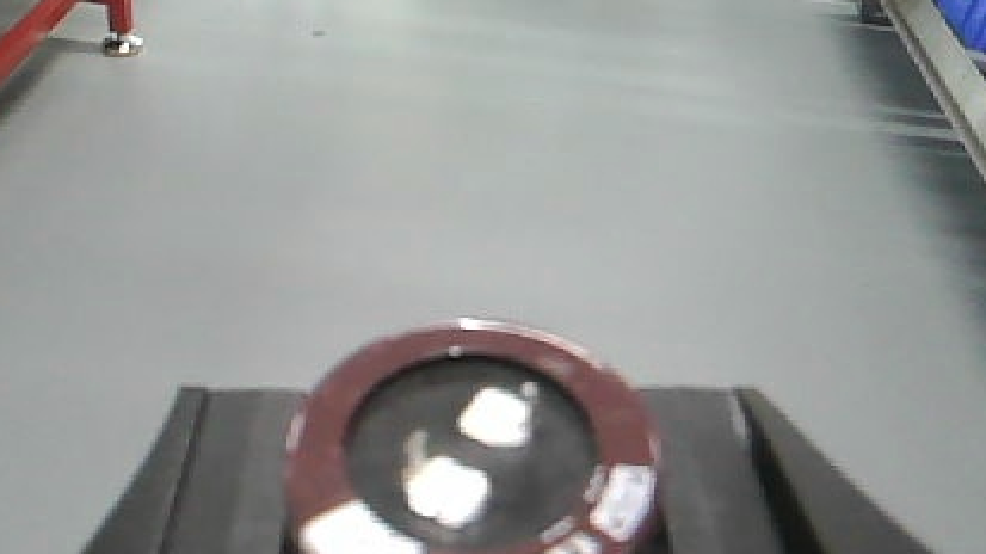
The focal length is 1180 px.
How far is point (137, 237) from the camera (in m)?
1.90
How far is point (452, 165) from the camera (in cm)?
214.8
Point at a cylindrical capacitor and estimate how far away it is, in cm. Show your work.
Position in the image: (476, 464)
Endpoints: (297, 542), (650, 542)
Span in the image = 650 - 297 = 353 px
True span ≈ 2.7 cm
Depth = focal length × true span / span in the image = 1180 × 2.7 / 353 = 9.0 cm
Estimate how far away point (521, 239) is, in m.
1.98
